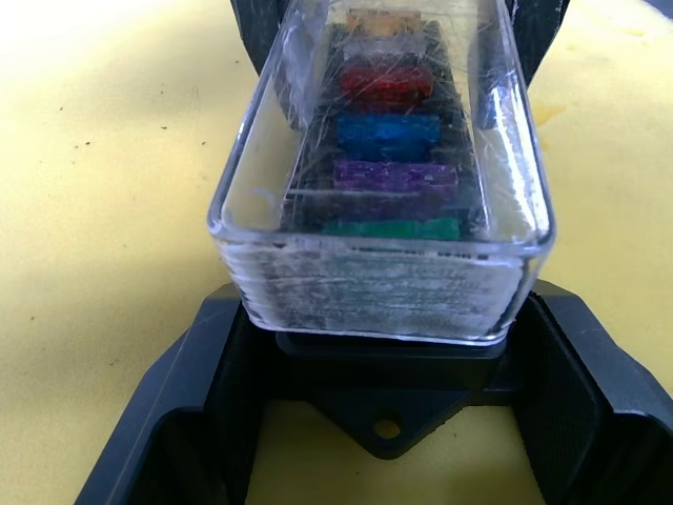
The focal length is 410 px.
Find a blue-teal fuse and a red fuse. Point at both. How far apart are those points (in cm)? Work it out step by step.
Blue-teal fuse: at (386, 137), depth ≈ 8.8 cm
Red fuse: at (401, 84), depth ≈ 9.5 cm
Offset in the image plane ≈ 1.5 cm
Depth offset = 9.5 - 8.8 = 0.7 cm
Straight-line distance = sqrt(offset in the image plane^2 + depth offset^2) = sqrt(1.5^2 + 0.7^2) = 1.7 cm
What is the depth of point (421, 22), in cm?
10.0
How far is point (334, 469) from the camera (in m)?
0.080
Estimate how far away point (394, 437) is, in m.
0.071
